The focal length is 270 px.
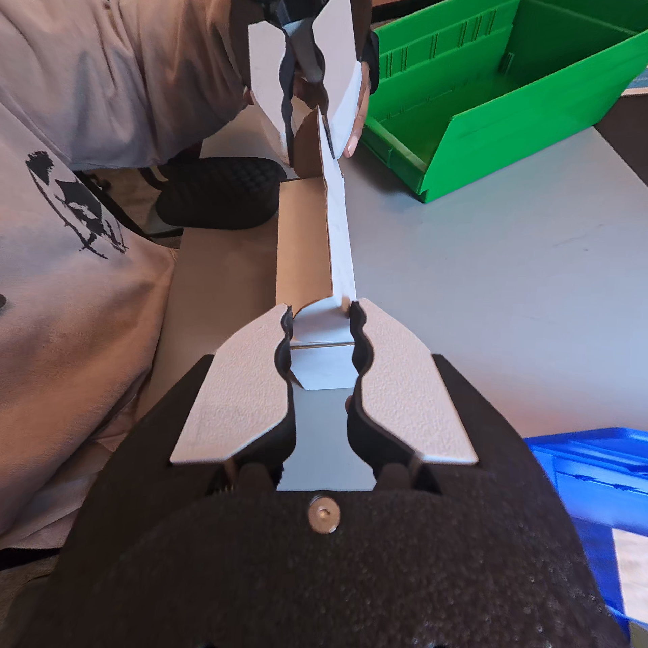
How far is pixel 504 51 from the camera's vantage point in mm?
416

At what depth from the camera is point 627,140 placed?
336 millimetres

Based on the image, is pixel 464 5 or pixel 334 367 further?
pixel 464 5

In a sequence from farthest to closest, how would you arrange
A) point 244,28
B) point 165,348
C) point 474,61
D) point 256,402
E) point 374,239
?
point 474,61 → point 374,239 → point 165,348 → point 244,28 → point 256,402

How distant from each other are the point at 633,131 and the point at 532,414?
1.319 feet

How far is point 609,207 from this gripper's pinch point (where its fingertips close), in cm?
36.8

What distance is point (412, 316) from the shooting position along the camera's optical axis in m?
0.274

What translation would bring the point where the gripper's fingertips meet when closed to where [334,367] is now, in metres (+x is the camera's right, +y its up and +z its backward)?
(0.008, -0.039, -0.049)

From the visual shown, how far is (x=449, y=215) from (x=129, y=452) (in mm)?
362

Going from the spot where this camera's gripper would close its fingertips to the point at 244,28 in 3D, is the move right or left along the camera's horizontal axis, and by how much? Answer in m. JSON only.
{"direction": "left", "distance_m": 0.054}

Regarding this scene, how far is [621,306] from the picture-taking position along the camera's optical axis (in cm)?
24.9

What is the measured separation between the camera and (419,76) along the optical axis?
39.3 cm

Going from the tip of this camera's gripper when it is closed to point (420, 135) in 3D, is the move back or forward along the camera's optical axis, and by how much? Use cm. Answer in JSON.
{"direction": "forward", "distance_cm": 24.8}

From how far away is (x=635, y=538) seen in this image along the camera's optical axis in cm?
15.1

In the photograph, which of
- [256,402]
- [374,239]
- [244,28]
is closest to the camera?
[256,402]

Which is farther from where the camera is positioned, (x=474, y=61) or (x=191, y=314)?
(x=474, y=61)

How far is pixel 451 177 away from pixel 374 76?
0.454 ft

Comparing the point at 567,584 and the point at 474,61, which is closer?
the point at 567,584

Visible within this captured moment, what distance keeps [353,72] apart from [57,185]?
0.315 m

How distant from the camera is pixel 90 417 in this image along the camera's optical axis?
0.231 meters

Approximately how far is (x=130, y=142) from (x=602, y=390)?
1.872 feet

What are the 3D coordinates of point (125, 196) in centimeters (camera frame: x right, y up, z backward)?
(-126.9, 81.1, -173.4)

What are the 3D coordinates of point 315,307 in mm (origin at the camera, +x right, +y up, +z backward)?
(-4, 8, -128)

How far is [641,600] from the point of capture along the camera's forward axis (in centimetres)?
14.1

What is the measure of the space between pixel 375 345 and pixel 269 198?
0.325 m

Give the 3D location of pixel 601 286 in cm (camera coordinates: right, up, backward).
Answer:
(26.5, 3.6, -26.0)

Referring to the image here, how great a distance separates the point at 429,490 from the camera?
61mm
